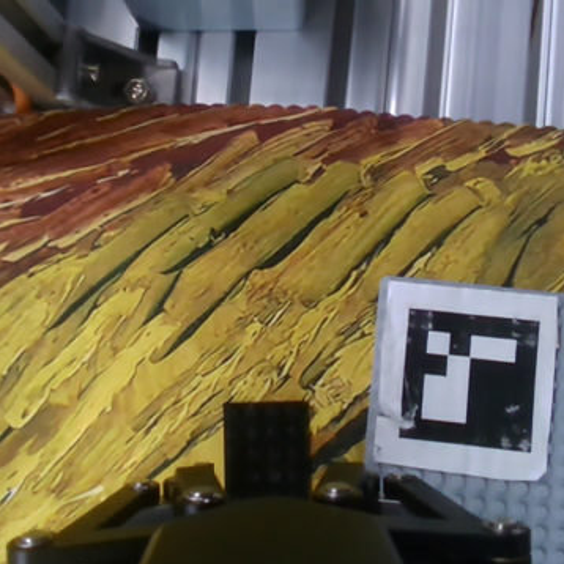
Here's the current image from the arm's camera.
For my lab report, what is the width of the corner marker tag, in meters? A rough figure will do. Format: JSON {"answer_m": 0.07}
